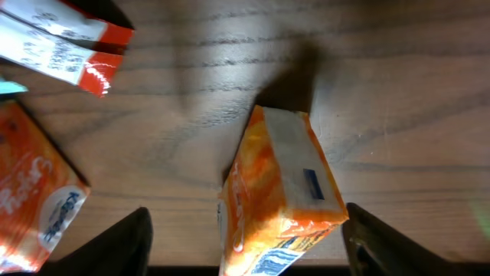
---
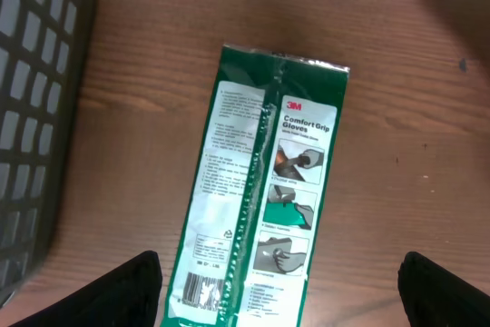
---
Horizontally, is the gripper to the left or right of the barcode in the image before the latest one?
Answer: left
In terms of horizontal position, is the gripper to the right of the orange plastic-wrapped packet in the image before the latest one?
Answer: no
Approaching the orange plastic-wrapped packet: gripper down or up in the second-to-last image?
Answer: up
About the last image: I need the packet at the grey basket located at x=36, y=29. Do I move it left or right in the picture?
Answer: left
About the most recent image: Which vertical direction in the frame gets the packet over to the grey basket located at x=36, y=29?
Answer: up
